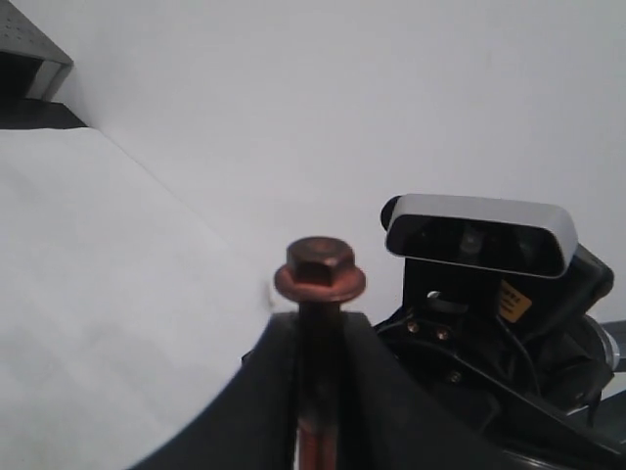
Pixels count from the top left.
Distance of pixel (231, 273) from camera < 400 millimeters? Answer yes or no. no
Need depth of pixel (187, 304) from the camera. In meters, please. 0.590 meters.
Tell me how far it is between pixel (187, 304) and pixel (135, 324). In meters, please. Around 0.087 meters.
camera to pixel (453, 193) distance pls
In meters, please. I'd say 0.702 meters.
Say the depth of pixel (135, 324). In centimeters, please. 51.0 centimeters.
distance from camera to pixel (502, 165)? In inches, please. 26.8 inches.
